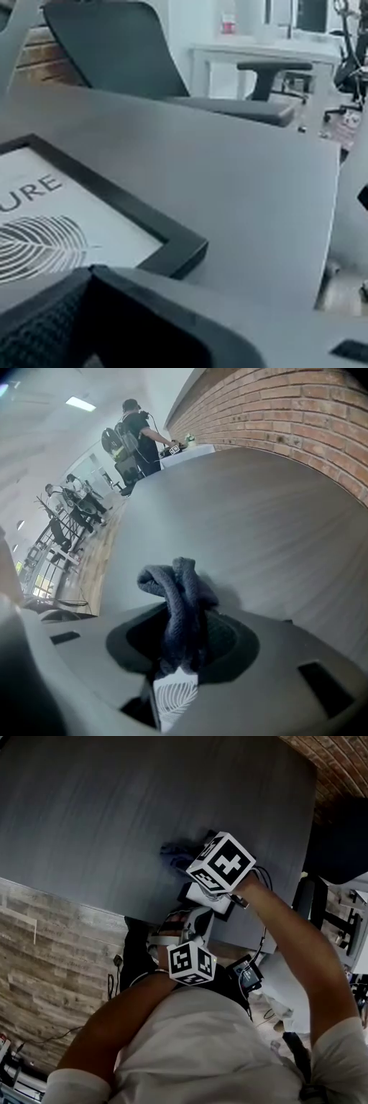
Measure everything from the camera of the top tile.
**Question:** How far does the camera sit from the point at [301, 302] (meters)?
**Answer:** 0.140 m

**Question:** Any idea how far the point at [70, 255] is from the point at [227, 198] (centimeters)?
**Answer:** 11.7 cm

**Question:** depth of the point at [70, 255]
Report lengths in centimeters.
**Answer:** 13.8 cm

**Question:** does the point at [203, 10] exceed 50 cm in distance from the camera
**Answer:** Yes

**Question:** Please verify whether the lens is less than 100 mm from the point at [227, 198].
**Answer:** No

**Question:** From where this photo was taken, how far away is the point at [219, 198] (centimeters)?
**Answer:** 20.6 cm

